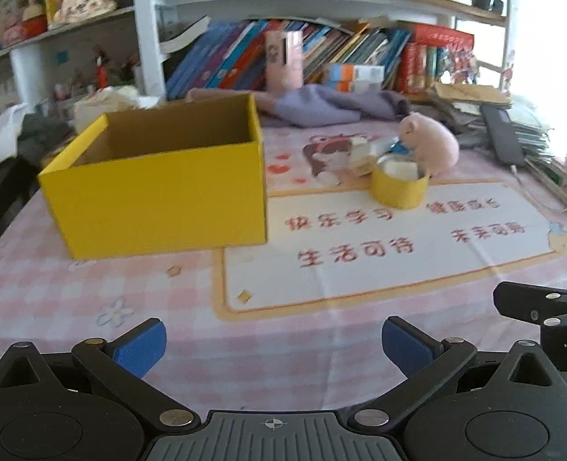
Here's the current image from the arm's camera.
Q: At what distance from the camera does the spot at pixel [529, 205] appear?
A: about 436 mm
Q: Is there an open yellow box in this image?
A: yes
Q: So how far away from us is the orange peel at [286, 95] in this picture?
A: not in this picture
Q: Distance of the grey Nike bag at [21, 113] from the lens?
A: can't see any grey Nike bag
